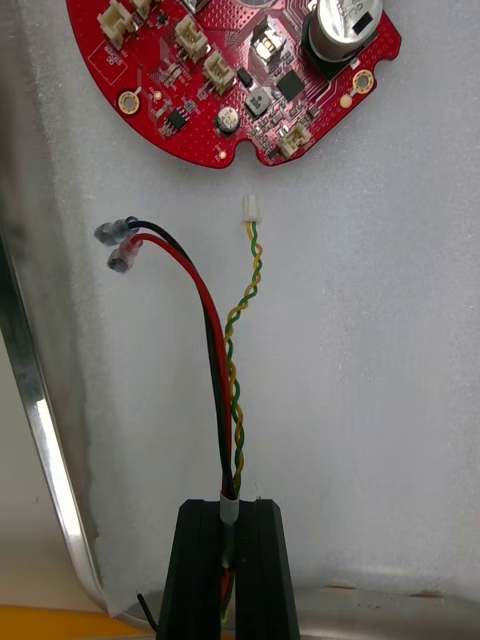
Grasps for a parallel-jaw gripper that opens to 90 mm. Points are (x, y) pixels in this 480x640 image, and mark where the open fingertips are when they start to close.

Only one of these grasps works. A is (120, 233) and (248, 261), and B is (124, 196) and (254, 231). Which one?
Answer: A

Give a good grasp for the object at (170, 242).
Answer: [[142, 180], [206, 316]]

